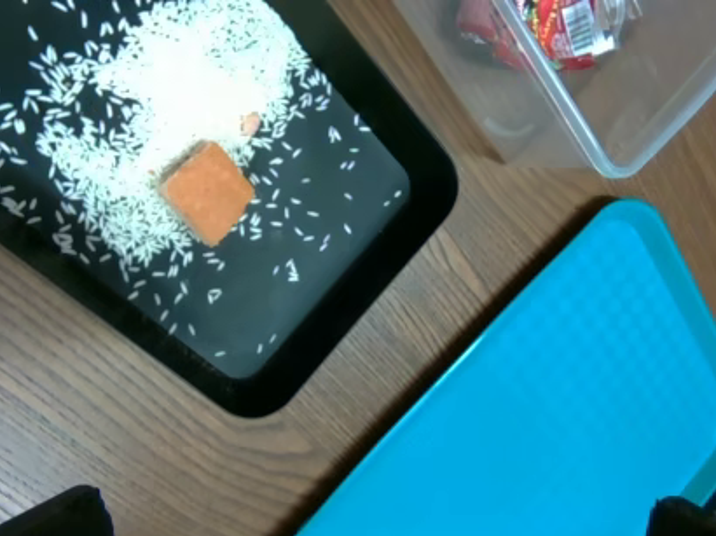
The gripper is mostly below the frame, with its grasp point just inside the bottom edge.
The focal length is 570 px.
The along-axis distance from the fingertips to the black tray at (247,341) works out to 220 mm.
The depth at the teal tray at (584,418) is 453 mm.
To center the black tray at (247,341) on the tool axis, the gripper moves 77 mm to the left and 87 mm down.
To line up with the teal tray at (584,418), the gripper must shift right.
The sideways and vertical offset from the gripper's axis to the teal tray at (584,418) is 164 mm to the right and 200 mm down.
